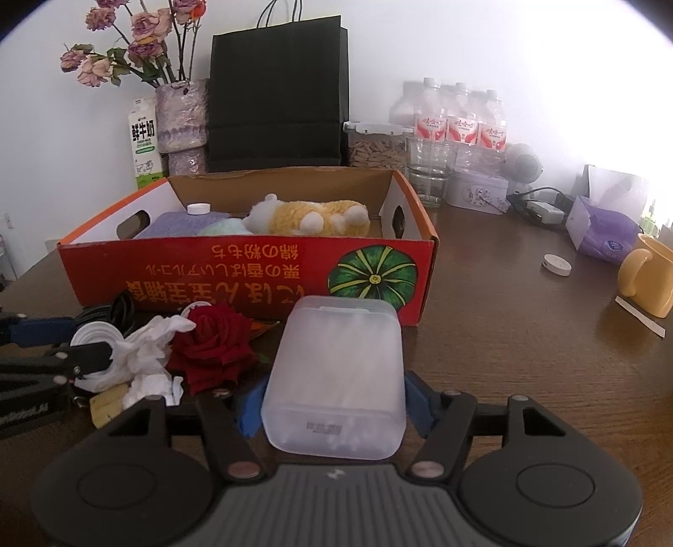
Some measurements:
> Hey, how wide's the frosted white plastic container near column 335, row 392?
Close to 2.1 inches.
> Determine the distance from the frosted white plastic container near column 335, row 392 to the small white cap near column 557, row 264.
~13.5 inches
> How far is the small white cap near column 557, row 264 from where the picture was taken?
About 12.2 inches.
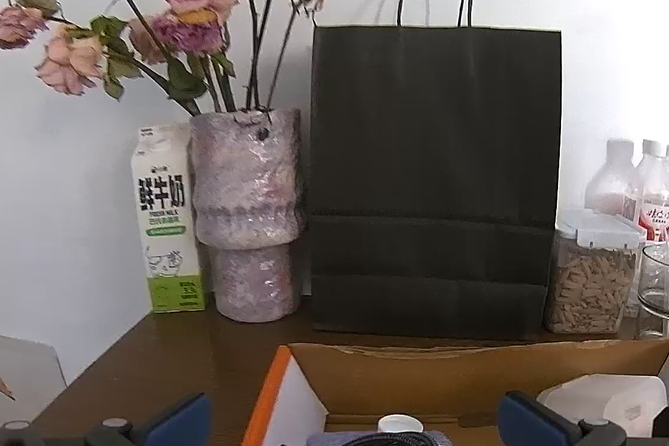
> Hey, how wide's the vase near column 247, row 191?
Close to 4.8 inches.
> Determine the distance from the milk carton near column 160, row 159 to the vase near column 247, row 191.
~5.2 inches
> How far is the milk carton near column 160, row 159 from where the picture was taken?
About 19.0 inches.
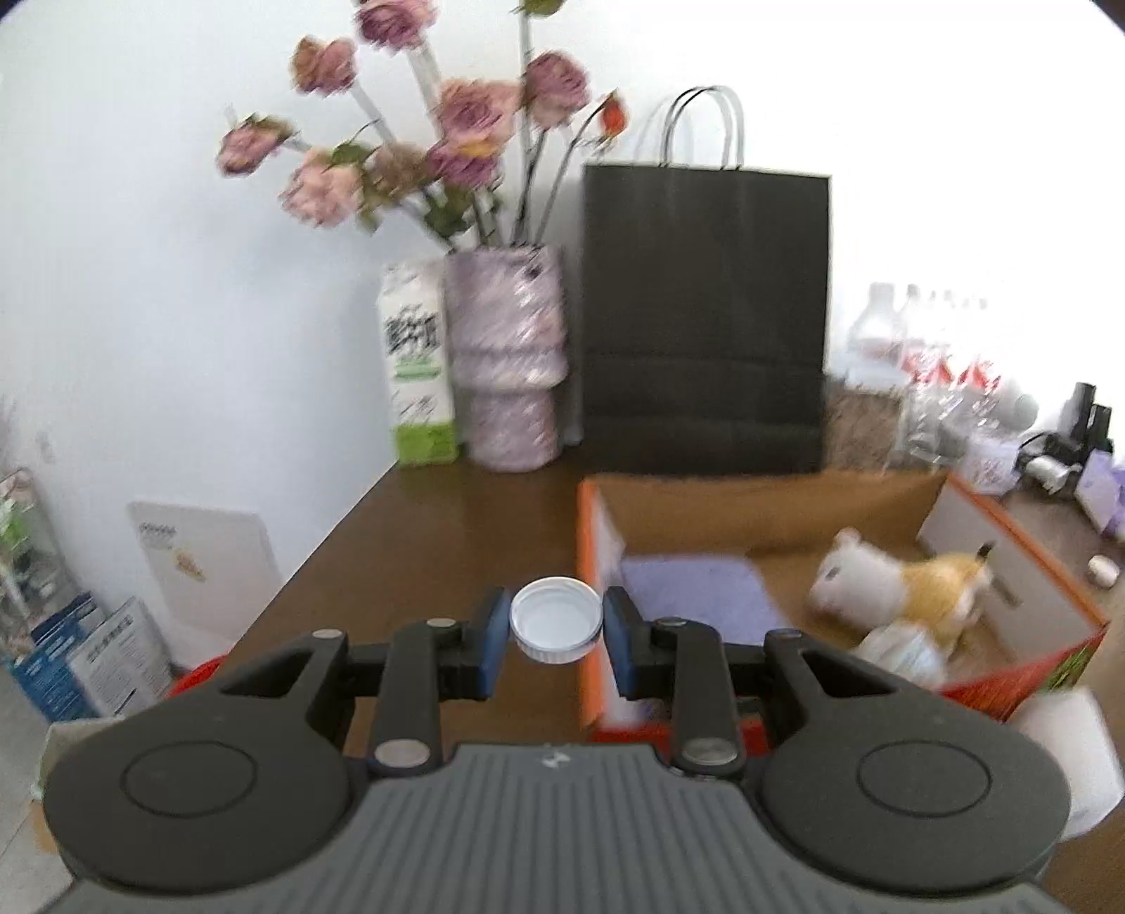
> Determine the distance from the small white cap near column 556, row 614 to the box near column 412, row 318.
~19.1 inches
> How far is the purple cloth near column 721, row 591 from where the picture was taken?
About 12.4 inches.
